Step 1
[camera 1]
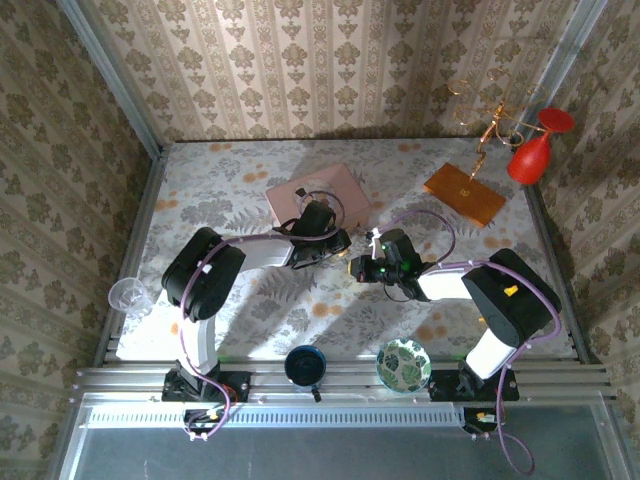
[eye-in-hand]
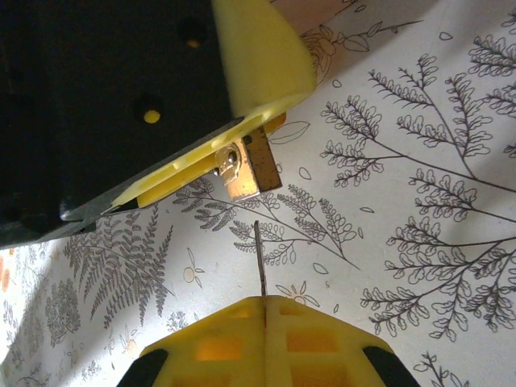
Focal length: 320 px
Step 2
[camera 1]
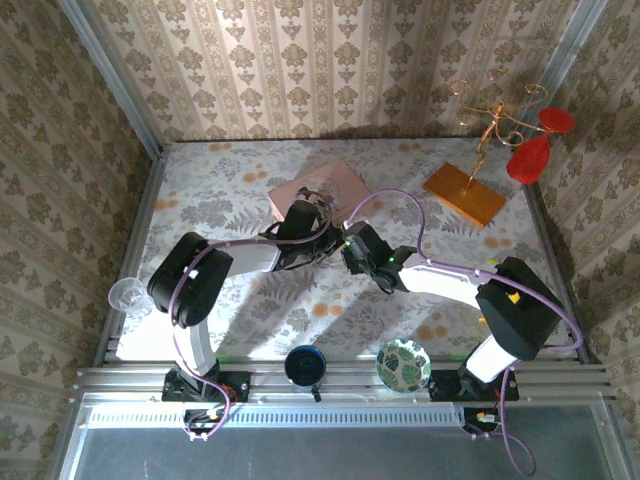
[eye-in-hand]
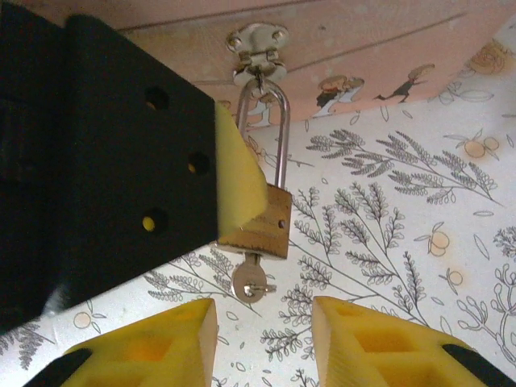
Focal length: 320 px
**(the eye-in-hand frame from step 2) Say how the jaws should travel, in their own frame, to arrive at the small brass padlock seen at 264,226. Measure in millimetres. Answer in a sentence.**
Relative to the jaws and in their own frame, the small brass padlock seen at 264,226 is 1 millimeter right, 14 millimeters up and 27 millimeters forward.

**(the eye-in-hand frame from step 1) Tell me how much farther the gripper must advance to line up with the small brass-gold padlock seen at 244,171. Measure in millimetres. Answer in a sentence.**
Moving straight along its axis, the tool tip reaches the level of the small brass-gold padlock seen at 244,171 after 12 millimeters.

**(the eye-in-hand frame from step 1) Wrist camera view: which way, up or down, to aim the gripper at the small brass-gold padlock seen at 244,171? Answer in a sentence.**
In image space, the end effector points at the small brass-gold padlock seen at 244,171 after moving up.

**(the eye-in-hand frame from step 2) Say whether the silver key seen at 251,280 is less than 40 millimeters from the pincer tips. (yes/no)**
yes

